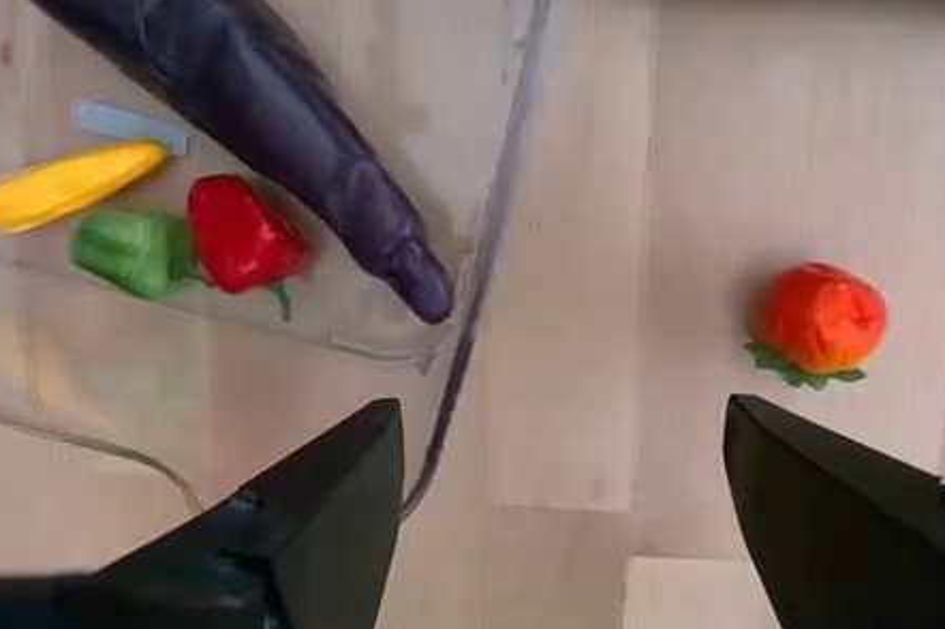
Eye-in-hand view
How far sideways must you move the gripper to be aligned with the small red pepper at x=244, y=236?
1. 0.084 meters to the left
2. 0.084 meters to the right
1. 0.084 meters to the left
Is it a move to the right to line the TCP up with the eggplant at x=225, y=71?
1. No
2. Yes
1. No
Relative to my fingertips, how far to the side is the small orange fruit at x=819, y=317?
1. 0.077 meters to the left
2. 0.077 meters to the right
2. 0.077 meters to the right
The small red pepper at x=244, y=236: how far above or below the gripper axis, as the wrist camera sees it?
0.005 meters up
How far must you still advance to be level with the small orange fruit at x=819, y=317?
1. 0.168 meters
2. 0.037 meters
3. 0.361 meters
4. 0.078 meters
4. 0.078 meters
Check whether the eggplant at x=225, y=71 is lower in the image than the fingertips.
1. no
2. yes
1. no
